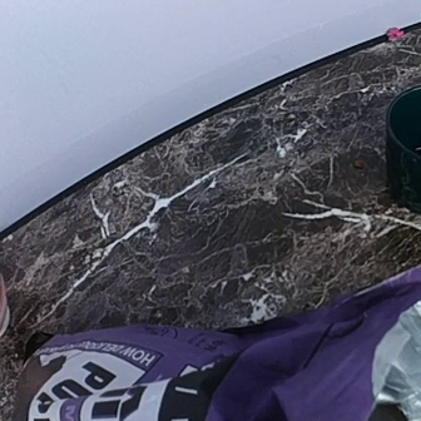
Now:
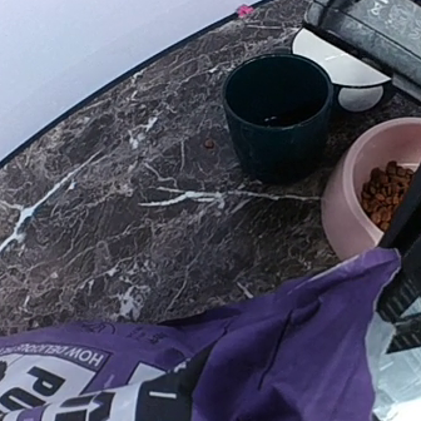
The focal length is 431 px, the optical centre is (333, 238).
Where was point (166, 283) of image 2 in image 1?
[302, 296]
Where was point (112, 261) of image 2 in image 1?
[248, 265]
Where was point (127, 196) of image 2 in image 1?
[270, 203]
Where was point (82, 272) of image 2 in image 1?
[215, 271]
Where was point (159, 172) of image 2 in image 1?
[306, 185]
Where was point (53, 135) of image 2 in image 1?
[196, 131]
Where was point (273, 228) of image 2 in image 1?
[417, 258]
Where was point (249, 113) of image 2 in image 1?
[405, 140]
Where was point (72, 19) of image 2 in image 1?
[227, 20]
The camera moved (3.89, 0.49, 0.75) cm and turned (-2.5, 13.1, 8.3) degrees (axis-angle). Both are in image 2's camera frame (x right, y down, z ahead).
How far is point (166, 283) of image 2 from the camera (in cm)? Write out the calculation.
Match in image 1: (302, 296)
Lens distortion: too large to triangulate
Depth by eye ≈ 33.7 cm
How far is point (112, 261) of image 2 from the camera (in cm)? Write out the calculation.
Match in image 1: (248, 265)
Lens distortion: too large to triangulate
Depth by eye ≈ 34.2 cm
